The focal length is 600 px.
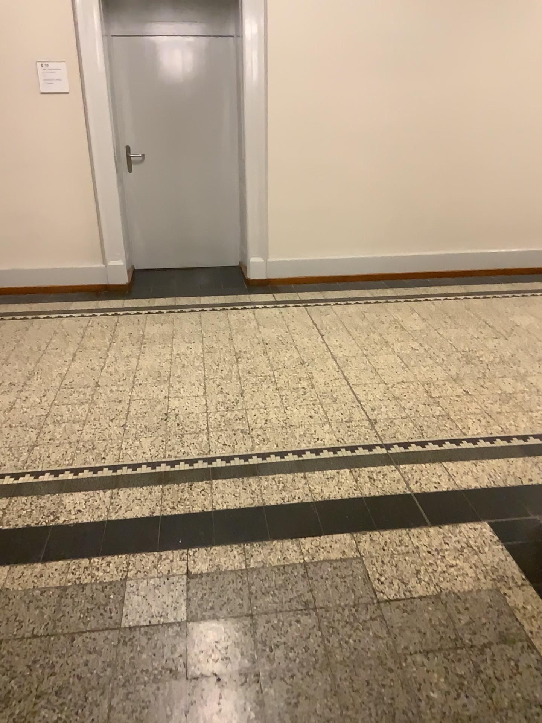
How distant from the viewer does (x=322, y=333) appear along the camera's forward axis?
13.4 feet

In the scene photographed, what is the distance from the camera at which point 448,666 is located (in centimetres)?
169

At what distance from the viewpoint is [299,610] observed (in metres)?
1.88

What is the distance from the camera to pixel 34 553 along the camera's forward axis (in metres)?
2.12

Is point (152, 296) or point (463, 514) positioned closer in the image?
point (463, 514)

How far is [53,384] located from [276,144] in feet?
8.75

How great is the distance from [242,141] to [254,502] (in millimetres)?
3367

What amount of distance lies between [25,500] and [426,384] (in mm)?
2118

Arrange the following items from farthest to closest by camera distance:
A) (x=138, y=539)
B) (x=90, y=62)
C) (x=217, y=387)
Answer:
1. (x=90, y=62)
2. (x=217, y=387)
3. (x=138, y=539)

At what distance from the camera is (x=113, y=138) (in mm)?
4789

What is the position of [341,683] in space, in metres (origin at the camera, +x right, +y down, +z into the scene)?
(0.20, 0.90, 1.65)

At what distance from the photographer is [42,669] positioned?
1.68m

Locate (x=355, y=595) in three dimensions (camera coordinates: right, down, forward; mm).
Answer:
(276, 778, 1930)

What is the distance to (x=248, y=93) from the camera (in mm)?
4695

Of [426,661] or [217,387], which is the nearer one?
[426,661]

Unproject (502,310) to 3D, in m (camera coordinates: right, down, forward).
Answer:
(1.75, -0.32, 4.53)

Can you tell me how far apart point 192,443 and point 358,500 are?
84 cm

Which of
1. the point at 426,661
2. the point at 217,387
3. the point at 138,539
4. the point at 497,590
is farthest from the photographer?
the point at 217,387

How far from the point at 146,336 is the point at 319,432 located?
1665 mm

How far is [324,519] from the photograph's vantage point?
7.48 ft

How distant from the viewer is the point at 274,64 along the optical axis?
4.64m

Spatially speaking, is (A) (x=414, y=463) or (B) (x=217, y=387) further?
(B) (x=217, y=387)

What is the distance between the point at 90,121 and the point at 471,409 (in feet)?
11.6
